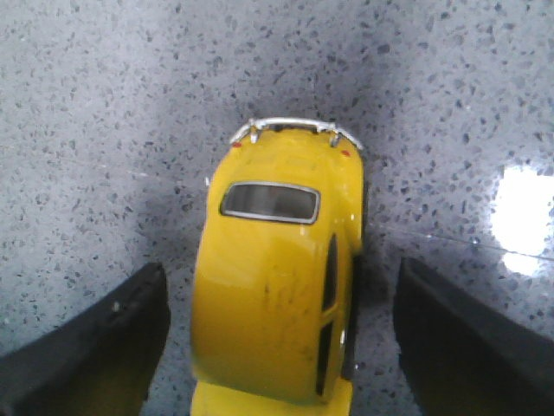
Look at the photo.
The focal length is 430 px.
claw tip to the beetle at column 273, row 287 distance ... 17 millimetres
